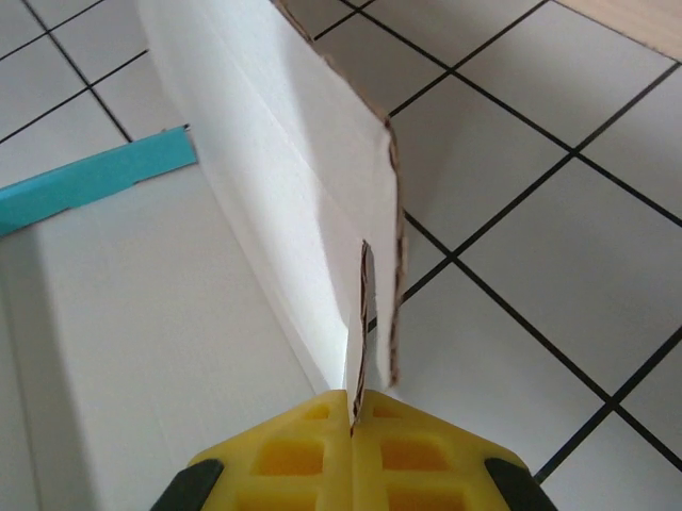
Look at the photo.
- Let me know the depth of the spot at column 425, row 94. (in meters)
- It's roughly 0.281m from the lens.
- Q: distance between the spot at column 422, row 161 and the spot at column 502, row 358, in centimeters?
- I'd say 12.5cm.
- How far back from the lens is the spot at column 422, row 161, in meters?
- The spot at column 422, row 161 sits about 0.259m away.
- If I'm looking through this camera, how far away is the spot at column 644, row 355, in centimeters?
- It's roughly 19.4cm from the lens.
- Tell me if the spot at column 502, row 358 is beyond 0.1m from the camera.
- yes
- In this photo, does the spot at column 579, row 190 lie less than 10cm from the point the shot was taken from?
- no
